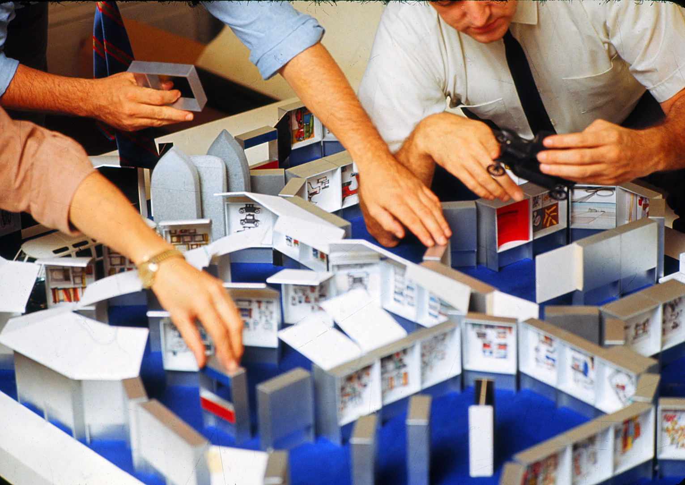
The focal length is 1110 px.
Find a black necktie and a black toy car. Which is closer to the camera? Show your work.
Black necktie: at (527, 86), depth: about 198.5 cm
Black toy car: at (527, 162), depth: about 159.1 cm
Comparison: 159.1 < 198.5
Closer: black toy car
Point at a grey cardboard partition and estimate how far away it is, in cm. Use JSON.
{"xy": [286, 410], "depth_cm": 141.4}
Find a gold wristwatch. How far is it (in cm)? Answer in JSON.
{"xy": [153, 265], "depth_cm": 149.5}
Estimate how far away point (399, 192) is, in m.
1.73
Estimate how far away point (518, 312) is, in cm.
153.2
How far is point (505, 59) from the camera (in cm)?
195.1
